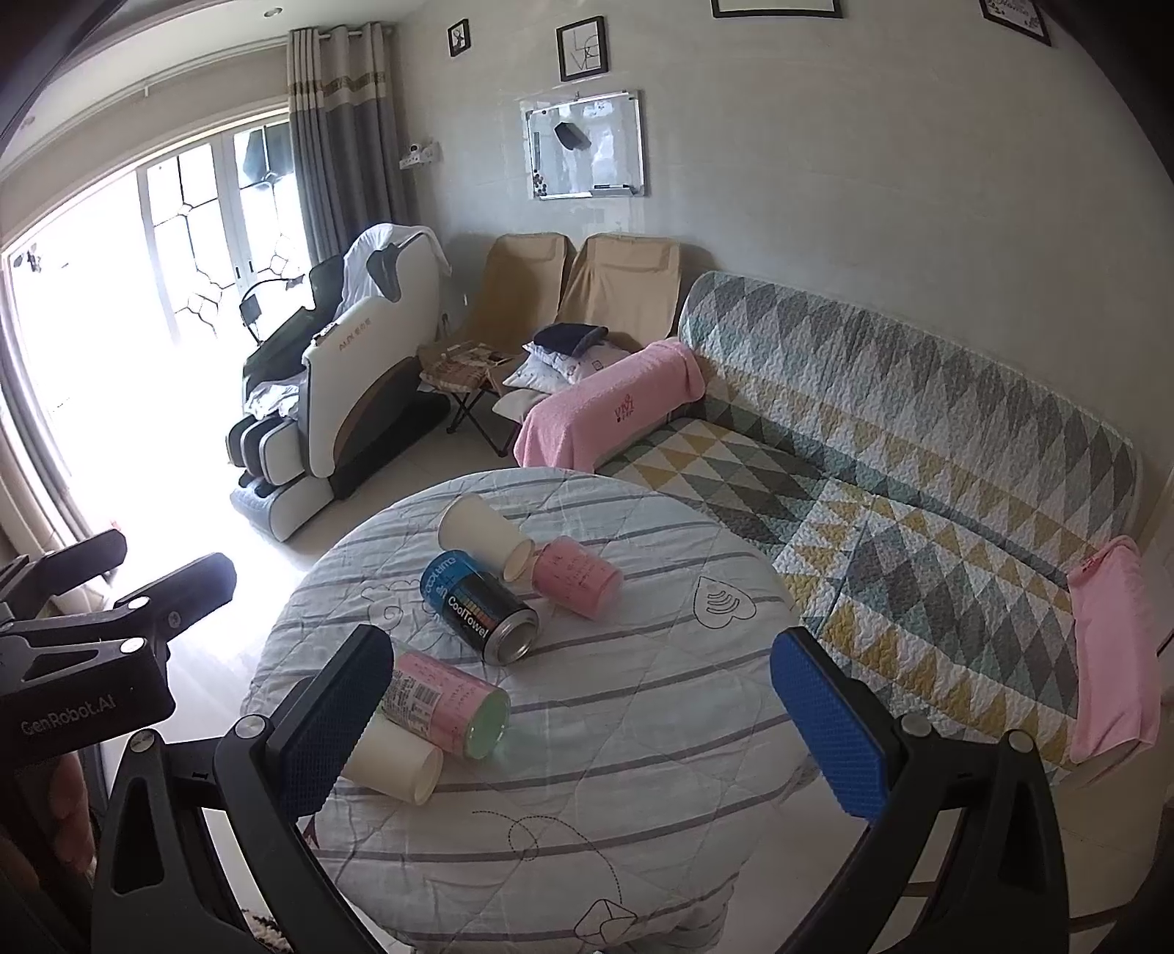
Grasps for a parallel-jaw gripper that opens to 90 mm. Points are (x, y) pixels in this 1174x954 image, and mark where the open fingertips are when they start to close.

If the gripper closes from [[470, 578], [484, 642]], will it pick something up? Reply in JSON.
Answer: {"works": false, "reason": "too_narrow"}

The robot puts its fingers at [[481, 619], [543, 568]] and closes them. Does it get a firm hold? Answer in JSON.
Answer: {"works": false, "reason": "finger_hits_object"}

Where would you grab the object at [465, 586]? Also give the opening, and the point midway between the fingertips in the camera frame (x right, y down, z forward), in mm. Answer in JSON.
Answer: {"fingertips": [[442, 633], [508, 584]], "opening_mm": 81, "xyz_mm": [-96, 100, 412]}

